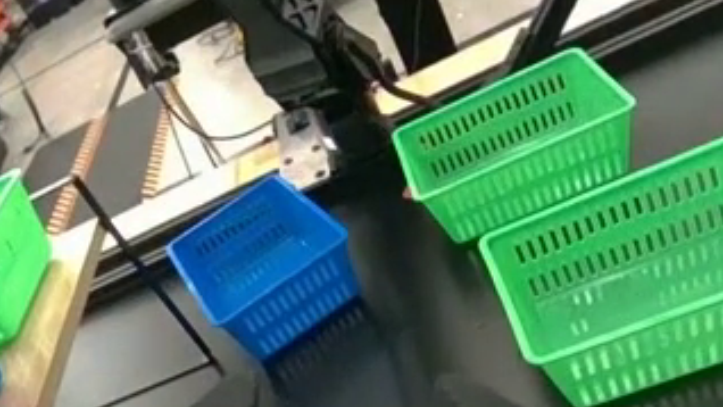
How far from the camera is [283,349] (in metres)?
0.55

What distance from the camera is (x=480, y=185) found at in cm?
52.5

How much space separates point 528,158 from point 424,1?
615 millimetres

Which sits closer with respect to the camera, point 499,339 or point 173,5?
point 499,339

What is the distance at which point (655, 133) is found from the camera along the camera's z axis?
0.58 meters

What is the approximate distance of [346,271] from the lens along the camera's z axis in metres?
0.54

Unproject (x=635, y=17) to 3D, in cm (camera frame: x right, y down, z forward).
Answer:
(23.8, -16.2, 69.7)

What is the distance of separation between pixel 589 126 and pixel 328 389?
249mm

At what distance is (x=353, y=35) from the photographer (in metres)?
0.66

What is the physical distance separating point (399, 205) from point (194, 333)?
0.680 ft

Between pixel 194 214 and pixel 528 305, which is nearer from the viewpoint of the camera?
pixel 528 305

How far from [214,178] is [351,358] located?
1.167 feet

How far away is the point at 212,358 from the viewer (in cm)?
56.2

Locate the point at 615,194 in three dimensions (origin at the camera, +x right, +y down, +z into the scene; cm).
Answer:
(14.6, -0.4, 45.1)

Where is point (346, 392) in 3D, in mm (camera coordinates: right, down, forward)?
(-11, 127, 487)

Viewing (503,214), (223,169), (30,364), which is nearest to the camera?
(30,364)

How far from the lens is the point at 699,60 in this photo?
0.64 meters

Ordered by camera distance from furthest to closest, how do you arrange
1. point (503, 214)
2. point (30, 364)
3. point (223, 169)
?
point (223, 169) → point (503, 214) → point (30, 364)

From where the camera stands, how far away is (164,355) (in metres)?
0.59

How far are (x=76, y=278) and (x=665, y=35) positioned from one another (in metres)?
0.53

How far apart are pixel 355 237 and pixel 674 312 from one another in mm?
313

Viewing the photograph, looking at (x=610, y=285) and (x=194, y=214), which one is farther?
(x=194, y=214)

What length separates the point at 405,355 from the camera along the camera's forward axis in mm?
494
